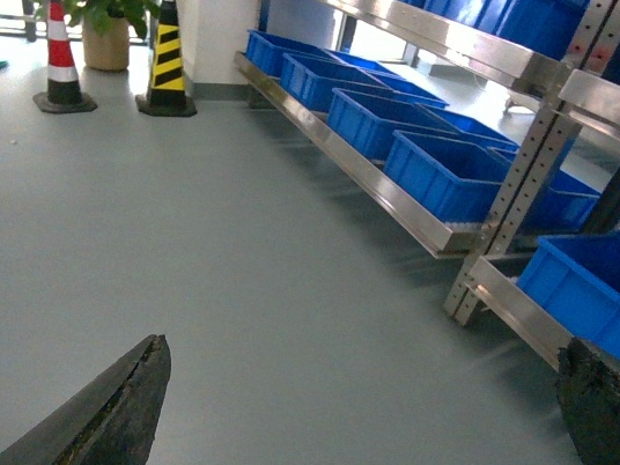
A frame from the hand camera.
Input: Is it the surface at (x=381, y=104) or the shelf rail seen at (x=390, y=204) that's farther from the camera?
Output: The surface at (x=381, y=104).
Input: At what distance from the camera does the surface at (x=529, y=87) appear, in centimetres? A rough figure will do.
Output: 127 cm.
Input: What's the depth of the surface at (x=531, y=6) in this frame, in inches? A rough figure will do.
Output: 49 in.
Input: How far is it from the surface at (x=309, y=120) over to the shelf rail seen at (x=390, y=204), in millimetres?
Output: 707 mm.
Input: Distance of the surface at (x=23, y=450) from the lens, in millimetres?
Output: 76 mm.
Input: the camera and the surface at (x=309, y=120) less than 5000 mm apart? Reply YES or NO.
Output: YES.
